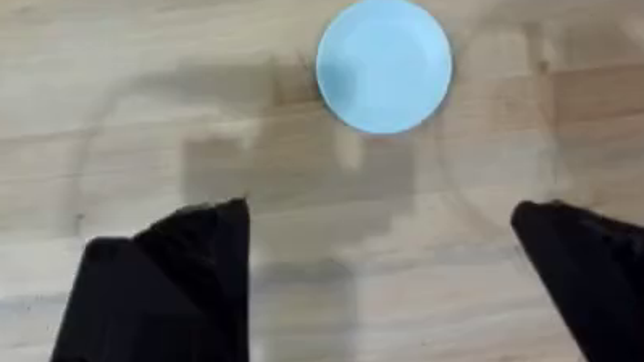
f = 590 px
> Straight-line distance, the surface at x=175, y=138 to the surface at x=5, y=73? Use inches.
~6.0 inches
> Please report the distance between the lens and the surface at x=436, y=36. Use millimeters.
It's 512 millimeters away.
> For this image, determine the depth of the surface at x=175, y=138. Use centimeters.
About 49.3 centimeters from the camera.
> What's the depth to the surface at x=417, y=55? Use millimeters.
It's roughly 513 millimeters from the lens.
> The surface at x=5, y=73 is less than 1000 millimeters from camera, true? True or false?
True
